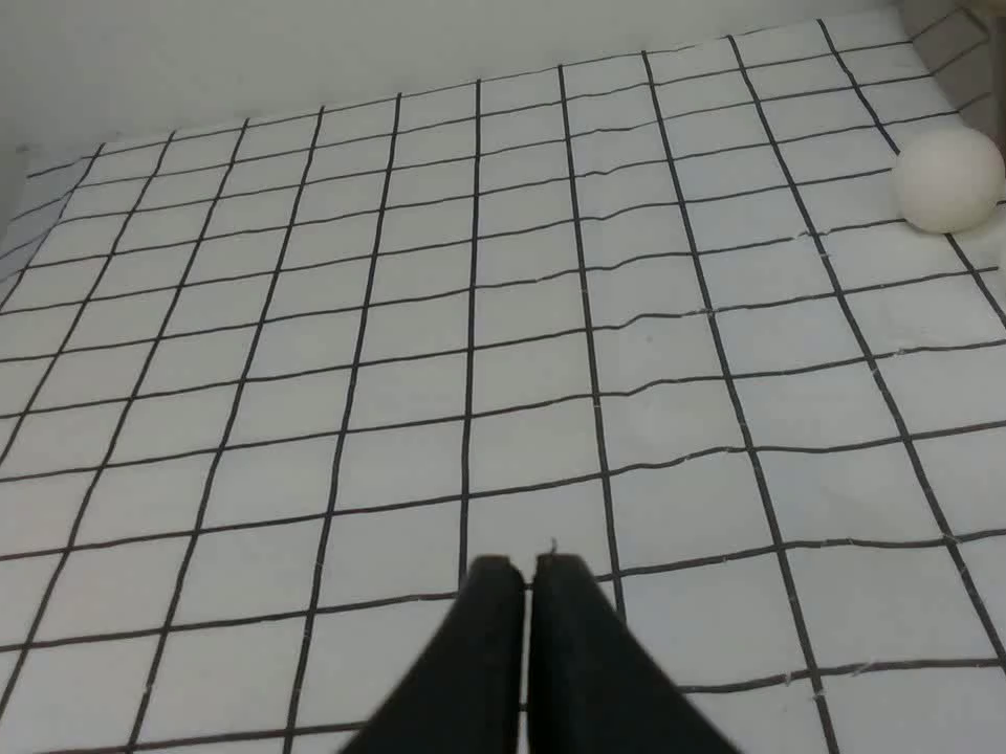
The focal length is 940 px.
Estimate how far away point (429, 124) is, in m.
0.526
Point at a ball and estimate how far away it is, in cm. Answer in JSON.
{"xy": [950, 163], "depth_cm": 35.9}
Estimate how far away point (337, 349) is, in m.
0.395
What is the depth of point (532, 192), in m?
0.456
